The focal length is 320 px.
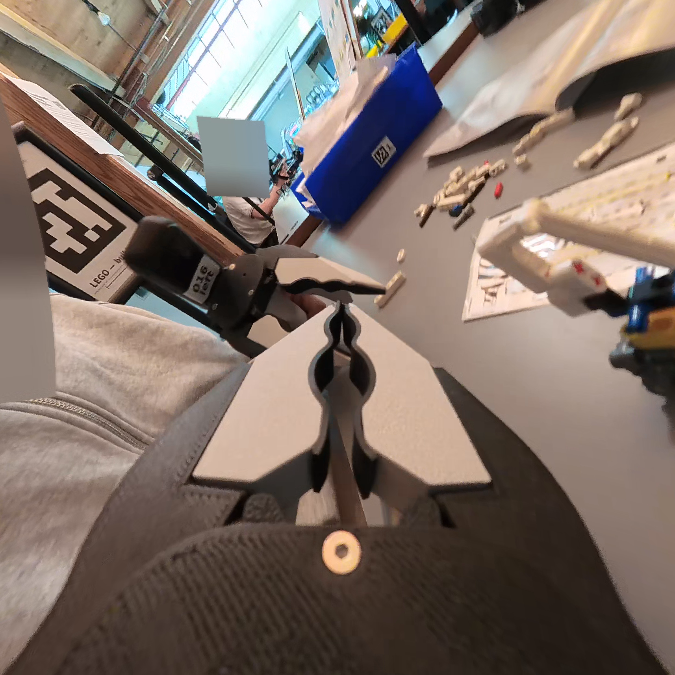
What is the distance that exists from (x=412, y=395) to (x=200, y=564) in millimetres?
57

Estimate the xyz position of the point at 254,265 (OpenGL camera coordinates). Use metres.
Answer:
(-0.073, 0.065, -0.282)

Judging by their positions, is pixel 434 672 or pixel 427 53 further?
pixel 427 53

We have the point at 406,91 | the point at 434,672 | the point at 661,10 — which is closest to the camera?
the point at 434,672

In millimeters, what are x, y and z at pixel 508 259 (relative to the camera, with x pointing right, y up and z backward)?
(58, 26, -105)

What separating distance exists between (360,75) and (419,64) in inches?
3.93

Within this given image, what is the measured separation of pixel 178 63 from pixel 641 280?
6867mm

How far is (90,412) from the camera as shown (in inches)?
9.49

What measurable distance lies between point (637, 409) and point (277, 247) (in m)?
0.259

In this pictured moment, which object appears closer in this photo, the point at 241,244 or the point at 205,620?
the point at 205,620

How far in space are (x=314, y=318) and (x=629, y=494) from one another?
0.419 feet

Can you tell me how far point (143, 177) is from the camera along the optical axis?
1.708 metres

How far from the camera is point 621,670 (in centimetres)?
4.0

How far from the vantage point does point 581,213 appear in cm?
19.1

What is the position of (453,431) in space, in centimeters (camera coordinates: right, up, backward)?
(2.7, -2.2, -7.4)

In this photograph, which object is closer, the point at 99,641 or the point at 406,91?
the point at 99,641

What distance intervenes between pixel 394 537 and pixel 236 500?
3.0 centimetres

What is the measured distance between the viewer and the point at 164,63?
190.72 inches

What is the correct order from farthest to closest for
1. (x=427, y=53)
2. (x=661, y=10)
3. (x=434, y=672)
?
(x=427, y=53) → (x=661, y=10) → (x=434, y=672)

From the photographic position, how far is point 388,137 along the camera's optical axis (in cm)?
54.1

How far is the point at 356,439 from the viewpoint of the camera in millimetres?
78

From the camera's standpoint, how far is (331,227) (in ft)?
2.175

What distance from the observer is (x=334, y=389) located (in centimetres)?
29.6
